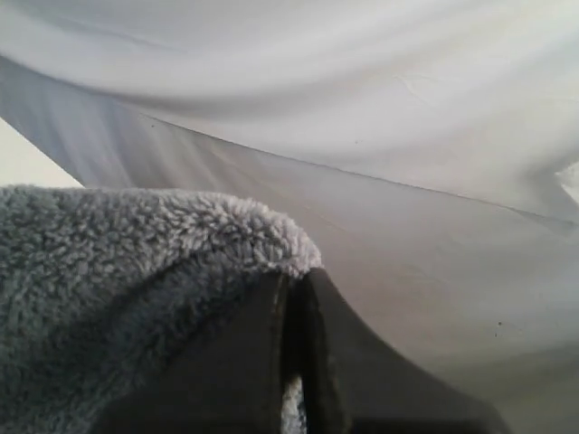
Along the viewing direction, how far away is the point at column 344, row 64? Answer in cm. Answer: around 87.9 cm
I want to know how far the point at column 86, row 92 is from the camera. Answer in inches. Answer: around 46.7 in
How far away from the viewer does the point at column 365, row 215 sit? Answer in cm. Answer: around 103.8 cm
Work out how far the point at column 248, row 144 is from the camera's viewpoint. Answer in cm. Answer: around 106.7 cm
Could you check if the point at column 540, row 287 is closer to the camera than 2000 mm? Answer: yes
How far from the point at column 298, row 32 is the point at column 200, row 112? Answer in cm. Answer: around 33.0 cm
